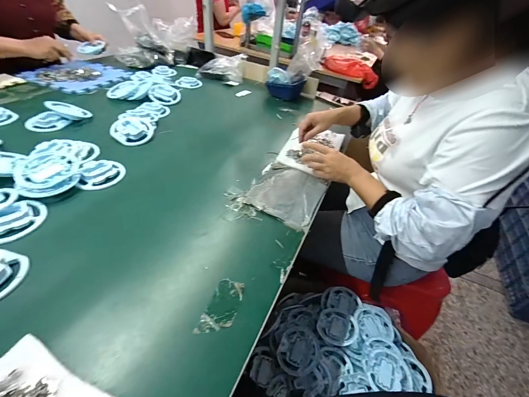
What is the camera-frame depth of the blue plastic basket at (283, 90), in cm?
107.0
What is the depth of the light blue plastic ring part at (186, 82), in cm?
109.8
